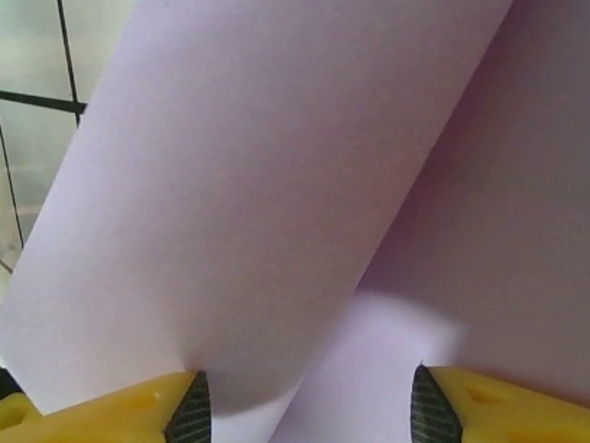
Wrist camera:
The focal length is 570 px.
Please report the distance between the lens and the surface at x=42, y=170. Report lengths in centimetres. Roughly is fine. 24
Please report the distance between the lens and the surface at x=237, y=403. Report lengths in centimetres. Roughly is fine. 9
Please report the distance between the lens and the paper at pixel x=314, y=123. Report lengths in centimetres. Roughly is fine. 7
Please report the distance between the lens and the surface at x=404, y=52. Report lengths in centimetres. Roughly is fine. 7
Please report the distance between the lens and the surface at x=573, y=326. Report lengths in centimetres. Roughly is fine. 8
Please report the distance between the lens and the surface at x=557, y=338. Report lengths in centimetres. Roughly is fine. 8
